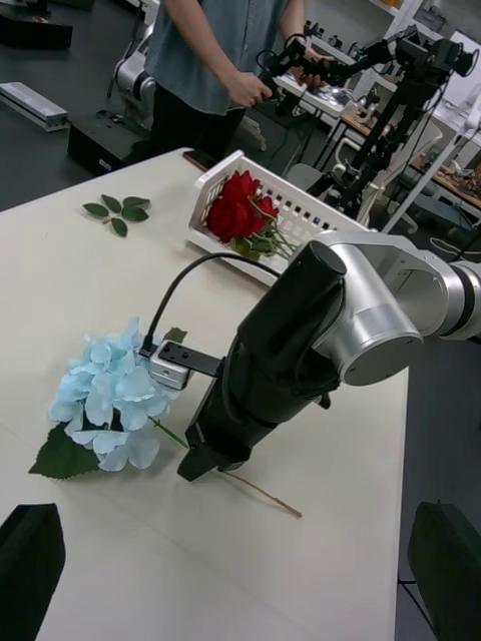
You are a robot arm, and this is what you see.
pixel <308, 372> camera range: 12.1 in
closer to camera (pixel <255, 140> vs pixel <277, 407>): pixel <277, 407>
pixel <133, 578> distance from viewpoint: 13.9 in
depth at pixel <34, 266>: 22.0 in
